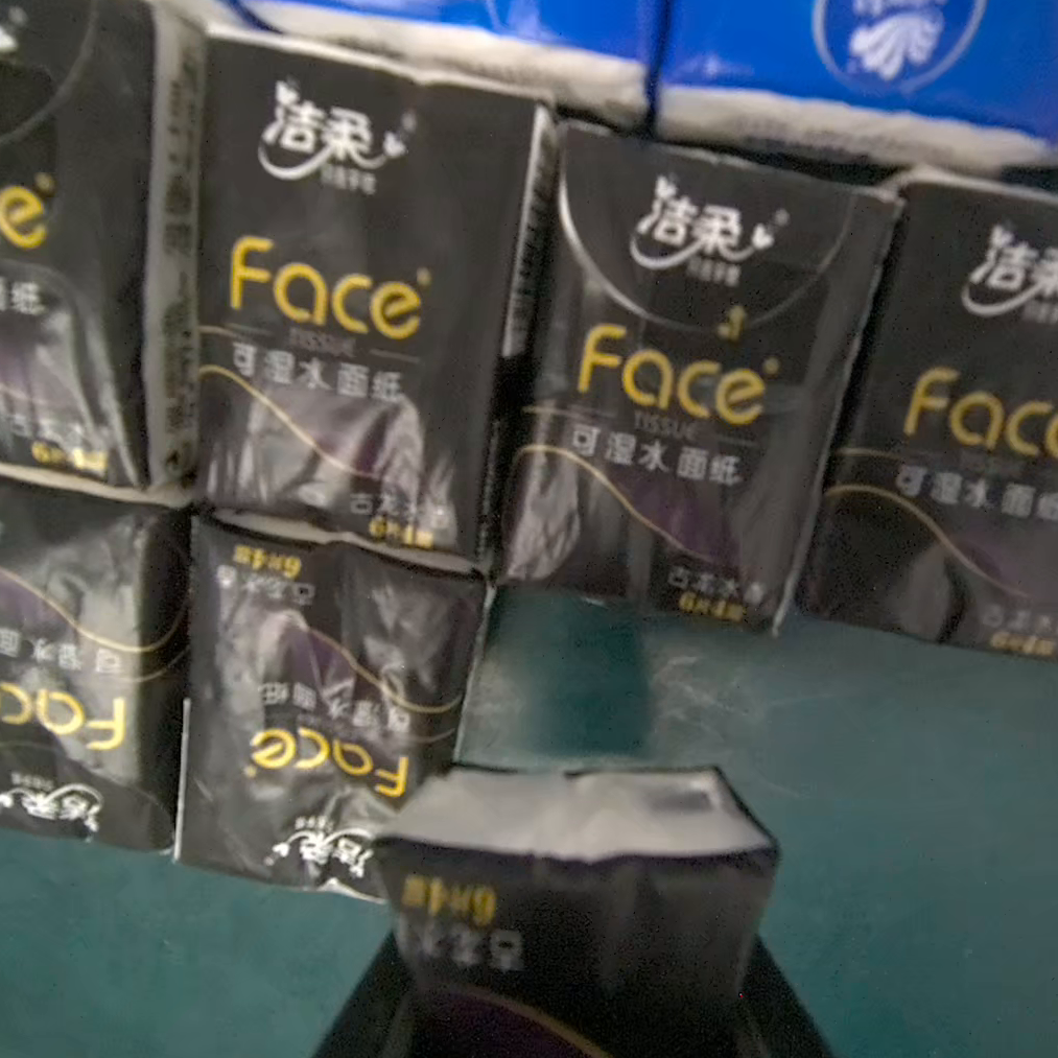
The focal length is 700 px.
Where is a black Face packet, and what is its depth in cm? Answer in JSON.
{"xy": [377, 171], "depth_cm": 9.4}
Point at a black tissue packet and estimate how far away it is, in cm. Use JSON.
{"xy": [36, 567], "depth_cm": 11.1}
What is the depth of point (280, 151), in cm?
9.4
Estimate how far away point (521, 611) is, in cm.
13.6
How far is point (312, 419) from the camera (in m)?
0.103
